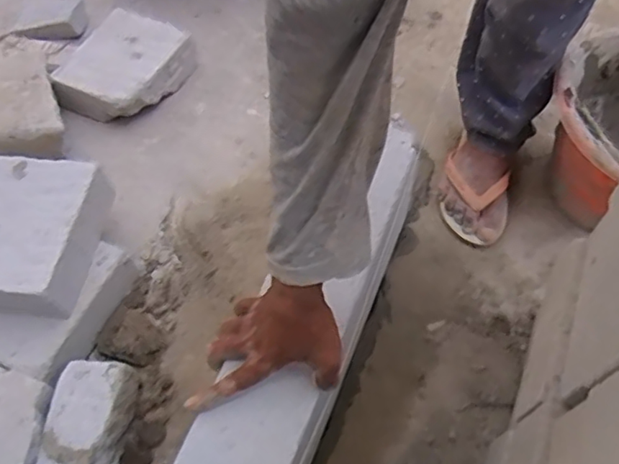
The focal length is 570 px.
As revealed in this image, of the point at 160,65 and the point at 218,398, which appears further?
the point at 160,65

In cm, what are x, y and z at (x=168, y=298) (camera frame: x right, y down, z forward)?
(-20.5, 9.7, 83.0)

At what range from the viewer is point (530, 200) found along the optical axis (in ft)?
2.935

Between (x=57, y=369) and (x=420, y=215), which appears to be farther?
(x=420, y=215)

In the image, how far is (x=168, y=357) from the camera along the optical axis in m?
0.789

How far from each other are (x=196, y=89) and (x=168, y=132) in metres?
0.119

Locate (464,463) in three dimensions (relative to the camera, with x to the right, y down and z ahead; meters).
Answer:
(0.193, 0.288, 0.704)

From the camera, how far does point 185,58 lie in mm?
1060

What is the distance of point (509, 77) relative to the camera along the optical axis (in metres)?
0.747

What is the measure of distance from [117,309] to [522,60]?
2.073 feet

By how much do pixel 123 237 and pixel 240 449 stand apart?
0.481 m

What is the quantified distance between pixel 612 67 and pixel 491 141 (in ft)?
0.711

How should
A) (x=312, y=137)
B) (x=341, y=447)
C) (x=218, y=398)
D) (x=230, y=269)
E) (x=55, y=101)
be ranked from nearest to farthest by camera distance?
1. (x=312, y=137)
2. (x=218, y=398)
3. (x=341, y=447)
4. (x=230, y=269)
5. (x=55, y=101)

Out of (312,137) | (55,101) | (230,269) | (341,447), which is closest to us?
(312,137)

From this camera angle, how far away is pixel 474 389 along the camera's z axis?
2.469ft

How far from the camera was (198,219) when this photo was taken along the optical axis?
3.012 feet

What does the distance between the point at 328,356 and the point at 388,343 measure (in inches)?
12.04

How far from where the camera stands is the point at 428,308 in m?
0.815

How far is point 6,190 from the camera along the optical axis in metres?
0.762

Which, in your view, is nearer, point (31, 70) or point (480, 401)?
point (480, 401)

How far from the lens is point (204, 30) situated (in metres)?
1.150

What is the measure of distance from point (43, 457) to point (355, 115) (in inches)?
21.45

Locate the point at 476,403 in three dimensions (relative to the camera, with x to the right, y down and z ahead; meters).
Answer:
(0.220, 0.225, 0.742)
